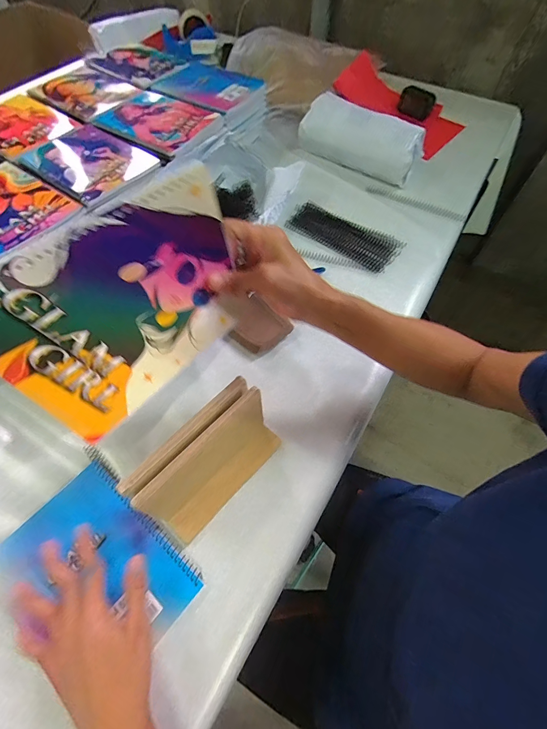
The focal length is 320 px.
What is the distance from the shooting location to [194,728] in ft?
0.936

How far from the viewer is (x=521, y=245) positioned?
1.226 metres

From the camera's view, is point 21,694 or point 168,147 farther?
point 168,147

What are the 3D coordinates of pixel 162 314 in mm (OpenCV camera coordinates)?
(-97, -44, 283)

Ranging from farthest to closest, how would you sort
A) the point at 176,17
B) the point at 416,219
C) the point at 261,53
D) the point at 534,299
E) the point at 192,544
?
the point at 534,299 > the point at 176,17 > the point at 261,53 > the point at 416,219 > the point at 192,544

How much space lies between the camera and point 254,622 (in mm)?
333

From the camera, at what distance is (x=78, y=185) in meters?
0.527

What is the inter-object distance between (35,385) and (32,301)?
0.064m

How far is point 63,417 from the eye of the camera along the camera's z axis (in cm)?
25.5

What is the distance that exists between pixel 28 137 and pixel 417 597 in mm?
910

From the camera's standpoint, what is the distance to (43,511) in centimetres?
38.0

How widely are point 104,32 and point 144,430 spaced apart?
126.6 centimetres

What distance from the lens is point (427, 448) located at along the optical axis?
1.254m

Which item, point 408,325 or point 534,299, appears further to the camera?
point 534,299

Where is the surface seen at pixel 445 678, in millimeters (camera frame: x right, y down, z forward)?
(122, 222, 228)

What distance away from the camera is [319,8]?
102.5 cm

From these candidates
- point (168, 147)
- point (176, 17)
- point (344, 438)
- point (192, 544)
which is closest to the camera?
point (192, 544)

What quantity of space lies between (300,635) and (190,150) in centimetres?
81.3

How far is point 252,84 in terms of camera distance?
705mm

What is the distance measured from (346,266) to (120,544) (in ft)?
1.735

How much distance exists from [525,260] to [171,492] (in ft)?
5.045

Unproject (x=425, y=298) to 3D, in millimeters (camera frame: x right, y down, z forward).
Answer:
(263, -114, 561)

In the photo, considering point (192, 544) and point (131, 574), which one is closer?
point (131, 574)
